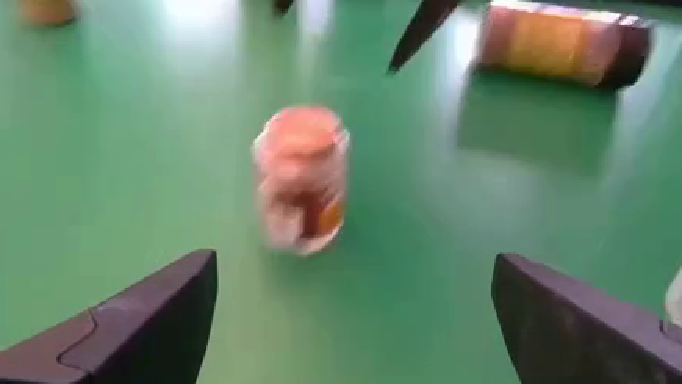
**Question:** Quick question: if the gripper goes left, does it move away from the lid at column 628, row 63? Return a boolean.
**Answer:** True

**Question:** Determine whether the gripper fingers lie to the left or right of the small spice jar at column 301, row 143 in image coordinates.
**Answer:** Right

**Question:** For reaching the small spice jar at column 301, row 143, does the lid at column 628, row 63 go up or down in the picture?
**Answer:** Down

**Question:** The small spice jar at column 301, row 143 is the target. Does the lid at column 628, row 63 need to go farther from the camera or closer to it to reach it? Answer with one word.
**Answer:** Closer

